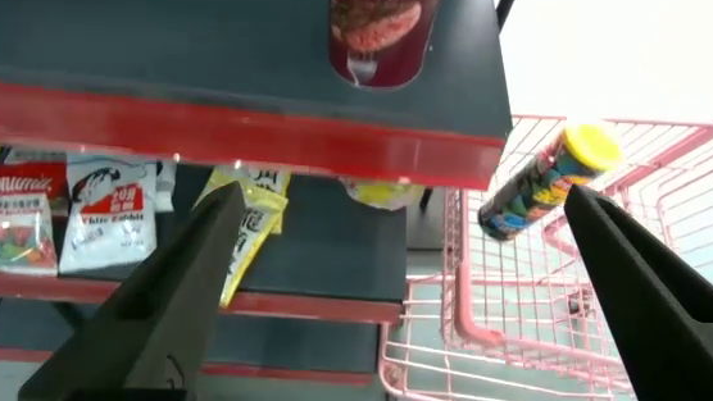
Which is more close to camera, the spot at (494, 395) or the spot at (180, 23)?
the spot at (180, 23)
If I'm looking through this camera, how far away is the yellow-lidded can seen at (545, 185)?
around 48.2 cm
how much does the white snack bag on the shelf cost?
can't tell from the photo
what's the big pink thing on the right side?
a wire shopping cart
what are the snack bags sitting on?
a dark shelf with red edging
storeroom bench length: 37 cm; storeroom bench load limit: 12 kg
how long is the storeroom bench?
the storeroom bench is 37 cm long.
